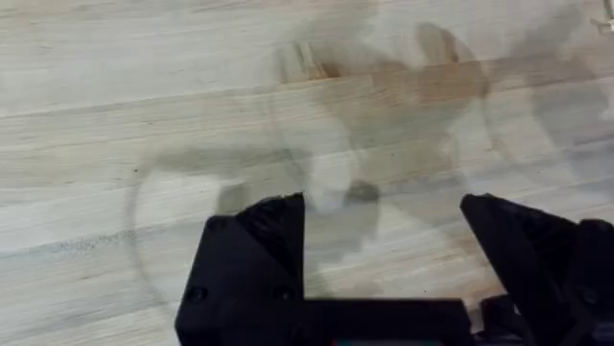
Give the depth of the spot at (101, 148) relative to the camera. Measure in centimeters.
38.0 cm

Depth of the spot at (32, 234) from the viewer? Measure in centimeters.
36.8 cm

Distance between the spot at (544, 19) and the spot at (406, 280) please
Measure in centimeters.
40.8 cm

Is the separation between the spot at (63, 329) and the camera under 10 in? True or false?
false

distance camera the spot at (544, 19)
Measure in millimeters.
487 mm

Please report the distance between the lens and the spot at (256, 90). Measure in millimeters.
412 mm

